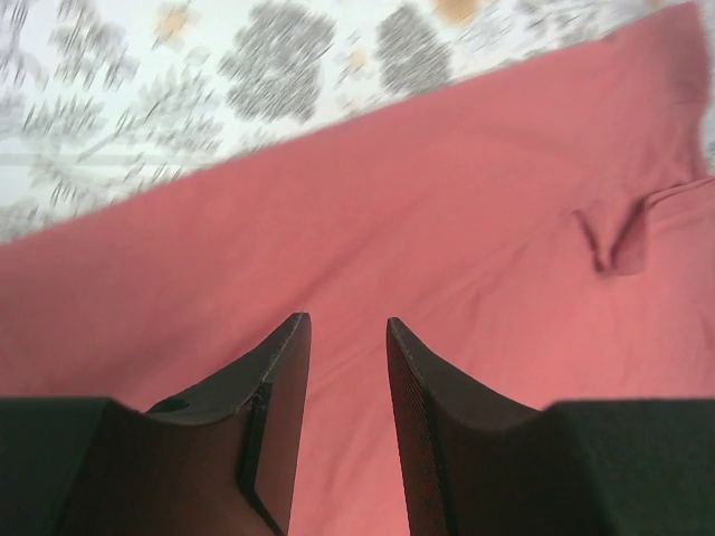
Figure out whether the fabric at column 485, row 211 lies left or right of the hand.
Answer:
Right, no doubt.
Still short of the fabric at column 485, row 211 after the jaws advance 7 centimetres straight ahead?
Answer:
Yes.
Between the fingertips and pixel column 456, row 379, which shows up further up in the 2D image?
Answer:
The fingertips are further up in the 2D image.
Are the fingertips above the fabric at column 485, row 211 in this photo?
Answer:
No.
